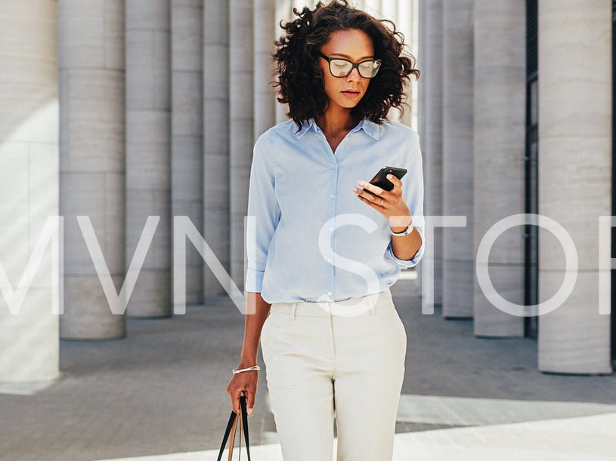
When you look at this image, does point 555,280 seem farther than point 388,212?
Yes

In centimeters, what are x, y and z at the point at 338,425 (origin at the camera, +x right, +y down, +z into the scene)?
(10, 62, 380)

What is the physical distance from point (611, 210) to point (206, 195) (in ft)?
72.6

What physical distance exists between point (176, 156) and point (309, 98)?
26523mm

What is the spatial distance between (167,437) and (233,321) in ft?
47.6

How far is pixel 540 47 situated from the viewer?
14.4 metres

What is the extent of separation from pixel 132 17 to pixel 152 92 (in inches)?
69.2

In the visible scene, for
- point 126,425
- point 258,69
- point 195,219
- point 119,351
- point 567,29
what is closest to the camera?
point 126,425

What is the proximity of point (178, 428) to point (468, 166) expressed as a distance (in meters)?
15.0

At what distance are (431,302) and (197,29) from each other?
29.8ft

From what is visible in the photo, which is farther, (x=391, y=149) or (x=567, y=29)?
(x=567, y=29)

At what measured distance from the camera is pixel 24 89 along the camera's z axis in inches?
544

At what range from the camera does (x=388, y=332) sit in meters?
3.75

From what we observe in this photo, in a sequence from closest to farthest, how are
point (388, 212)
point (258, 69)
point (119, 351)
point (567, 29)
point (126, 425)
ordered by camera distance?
point (388, 212), point (126, 425), point (567, 29), point (119, 351), point (258, 69)

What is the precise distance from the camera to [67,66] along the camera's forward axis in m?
19.3

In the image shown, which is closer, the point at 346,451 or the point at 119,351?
the point at 346,451

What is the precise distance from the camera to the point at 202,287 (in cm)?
2955

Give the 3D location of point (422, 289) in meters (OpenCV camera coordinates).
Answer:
(3.41, 1.76, 36.09)

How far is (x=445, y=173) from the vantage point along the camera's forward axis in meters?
25.0

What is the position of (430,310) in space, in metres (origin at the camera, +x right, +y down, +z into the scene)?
(2.89, 1.89, 28.49)

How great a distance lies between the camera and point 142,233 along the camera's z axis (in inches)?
915

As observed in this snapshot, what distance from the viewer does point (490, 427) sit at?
10.3 metres

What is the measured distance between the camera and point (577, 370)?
14150 millimetres
